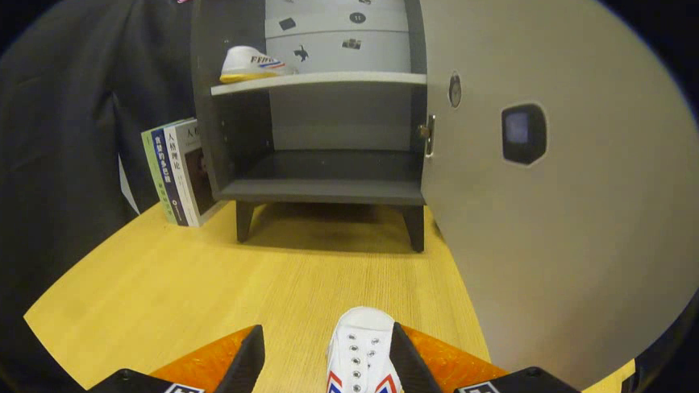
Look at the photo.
How long would a straight line from the point at (372,128) to the wooden table @ (156,289) be? A rough figure will do.
57 cm
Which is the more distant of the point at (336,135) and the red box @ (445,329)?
red box not found
